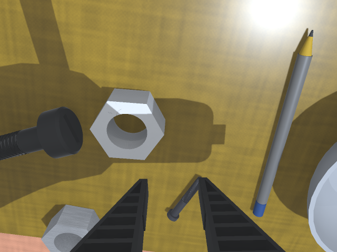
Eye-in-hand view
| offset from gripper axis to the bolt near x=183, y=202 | 9 mm to the right / 48 mm down |
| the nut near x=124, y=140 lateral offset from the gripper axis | 31 mm to the left |
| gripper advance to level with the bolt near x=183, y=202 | 41 mm |
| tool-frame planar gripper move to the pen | 70 mm to the right / 18 mm up |
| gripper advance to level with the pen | 37 mm |
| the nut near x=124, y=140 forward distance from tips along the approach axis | 38 mm |
